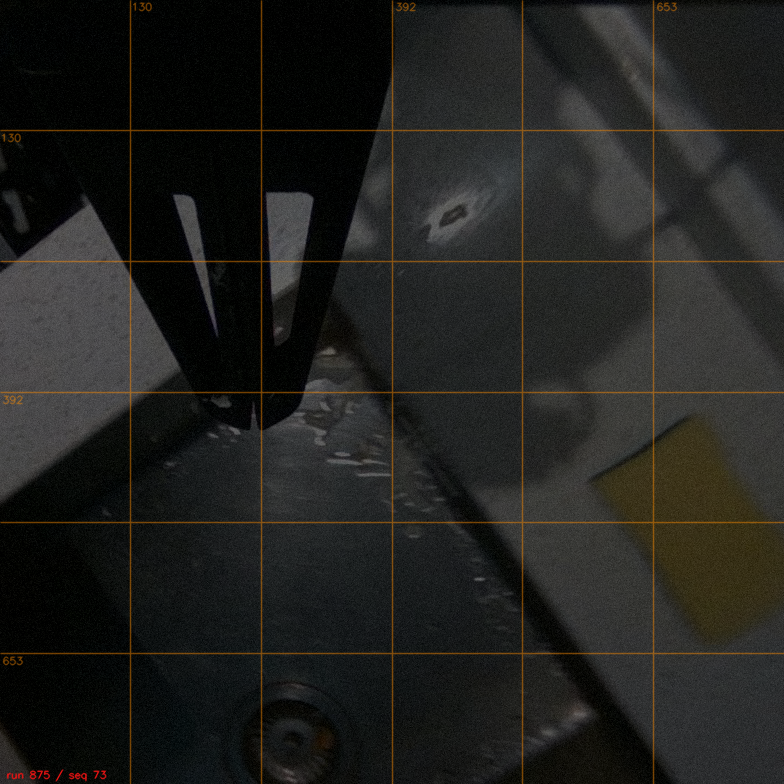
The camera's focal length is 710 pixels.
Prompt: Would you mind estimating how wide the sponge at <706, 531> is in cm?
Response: roughly 5.8 cm

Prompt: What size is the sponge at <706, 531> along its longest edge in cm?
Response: roughly 10.2 cm

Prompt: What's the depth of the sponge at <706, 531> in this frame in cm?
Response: roughly 34.0 cm

